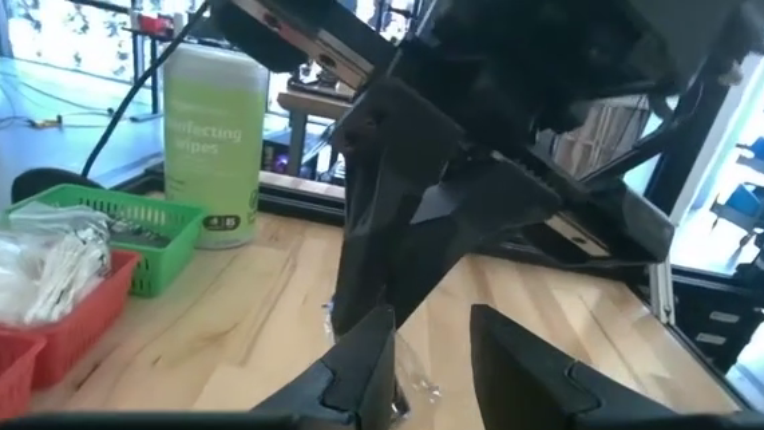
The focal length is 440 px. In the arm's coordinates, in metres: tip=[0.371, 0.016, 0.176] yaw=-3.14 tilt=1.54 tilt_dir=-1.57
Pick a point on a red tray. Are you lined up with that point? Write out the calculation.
Red tray: pixel (2, 350)
Going straight down, the gripper lands: below the image
Offset right in the image ~ -0.225 m
Offset up in the image ~ 0.116 m
Image right, in the arm's axes = (cos(yaw), sin(yaw)) = (cos(-3.14), sin(-3.14)) = (-1.000, -0.002)
Image up, in the arm's axes = (-sin(yaw), cos(yaw)) = (0.002, -1.000)
Move = offset right * image right + offset up * image up = -0.225 * (-1.000, -0.002) + 0.116 * (0.002, -1.000) = (0.225, -0.116) m
New position = tip + move = (0.371, 0.016) + (0.225, -0.116) = (0.596, -0.100) m
Length of the move = sqrt(0.225**2 + (-0.116)**2) = 0.253 m
Lined up (within 0.02 m)? 0.253 >= 0.02, so no
